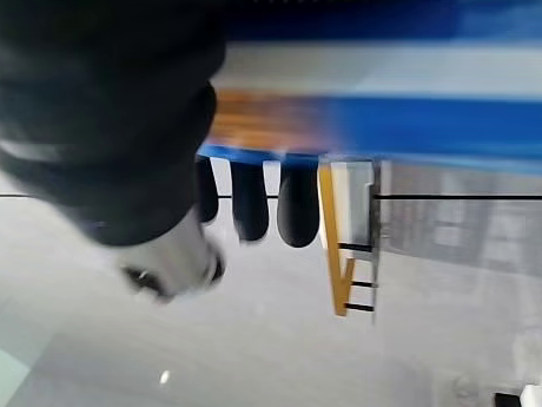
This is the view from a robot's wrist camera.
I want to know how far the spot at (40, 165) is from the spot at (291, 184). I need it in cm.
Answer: 9.4cm
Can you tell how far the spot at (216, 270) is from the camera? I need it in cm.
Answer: 15.8cm
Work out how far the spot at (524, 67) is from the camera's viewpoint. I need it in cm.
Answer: 7.5cm
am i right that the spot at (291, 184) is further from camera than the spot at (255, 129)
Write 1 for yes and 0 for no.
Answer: 1
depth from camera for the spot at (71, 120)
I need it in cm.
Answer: 6.2cm
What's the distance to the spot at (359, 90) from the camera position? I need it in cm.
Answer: 8.6cm
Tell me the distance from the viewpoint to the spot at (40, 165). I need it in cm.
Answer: 7.1cm
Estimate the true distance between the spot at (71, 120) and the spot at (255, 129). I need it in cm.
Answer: 5.4cm
